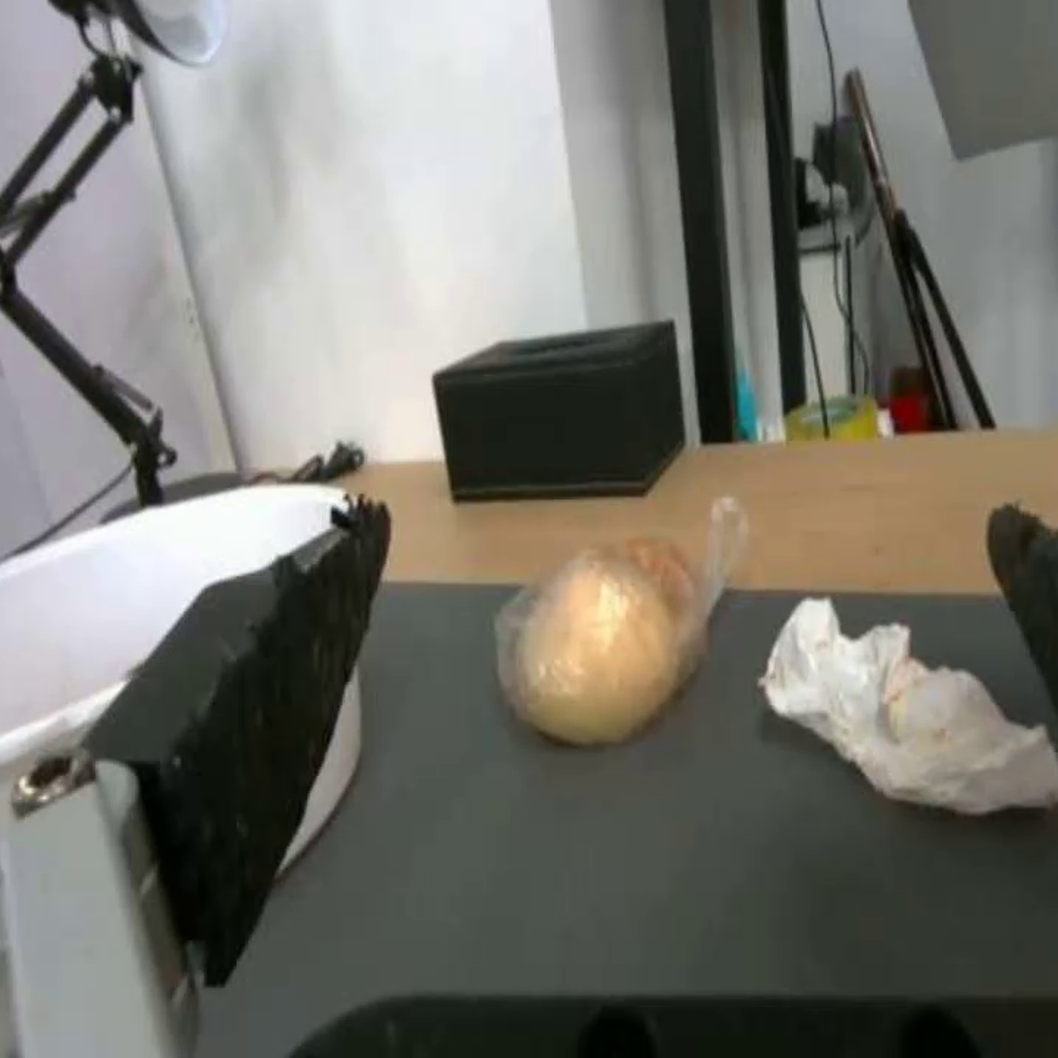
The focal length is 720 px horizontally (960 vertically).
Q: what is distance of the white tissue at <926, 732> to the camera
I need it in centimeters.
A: Approximately 27.7cm.
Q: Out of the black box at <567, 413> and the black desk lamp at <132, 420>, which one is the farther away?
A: The black desk lamp is deeper.
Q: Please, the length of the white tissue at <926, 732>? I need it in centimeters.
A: I'd say 11.9cm.
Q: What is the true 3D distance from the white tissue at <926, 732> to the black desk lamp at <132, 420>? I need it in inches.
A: Roughly 31.9in.
